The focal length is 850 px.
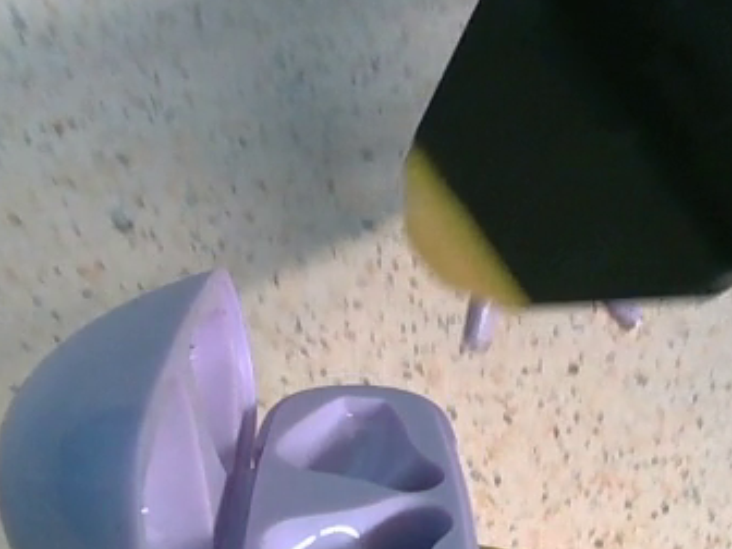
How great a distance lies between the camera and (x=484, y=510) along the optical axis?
0.724ft

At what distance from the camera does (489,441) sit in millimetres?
232

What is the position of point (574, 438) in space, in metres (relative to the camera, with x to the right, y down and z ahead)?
(0.059, 0.047, 0.243)

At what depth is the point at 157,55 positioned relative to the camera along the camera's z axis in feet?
0.846

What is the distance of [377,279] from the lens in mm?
246

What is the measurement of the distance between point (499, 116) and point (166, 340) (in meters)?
0.080

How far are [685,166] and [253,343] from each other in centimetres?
12.9

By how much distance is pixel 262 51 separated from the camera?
0.275 meters

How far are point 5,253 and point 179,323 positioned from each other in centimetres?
15.4

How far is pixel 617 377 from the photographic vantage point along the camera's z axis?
0.852ft

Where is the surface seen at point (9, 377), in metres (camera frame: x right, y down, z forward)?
(-0.082, 0.024, 0.193)

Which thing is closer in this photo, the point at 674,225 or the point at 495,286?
the point at 674,225

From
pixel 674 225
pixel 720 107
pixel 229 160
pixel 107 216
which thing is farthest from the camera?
pixel 229 160

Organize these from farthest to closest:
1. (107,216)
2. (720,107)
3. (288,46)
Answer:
(288,46)
(107,216)
(720,107)

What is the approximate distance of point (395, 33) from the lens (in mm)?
303

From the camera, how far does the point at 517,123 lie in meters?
0.132

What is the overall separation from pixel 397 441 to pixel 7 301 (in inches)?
5.78

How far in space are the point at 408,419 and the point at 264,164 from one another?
17.5 centimetres

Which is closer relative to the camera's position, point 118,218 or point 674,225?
point 674,225

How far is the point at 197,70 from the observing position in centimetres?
26.0

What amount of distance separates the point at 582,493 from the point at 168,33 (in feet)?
0.605

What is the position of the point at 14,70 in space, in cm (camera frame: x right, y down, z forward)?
(-9.9, -5.7, 23.6)

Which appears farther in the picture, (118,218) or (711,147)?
(118,218)
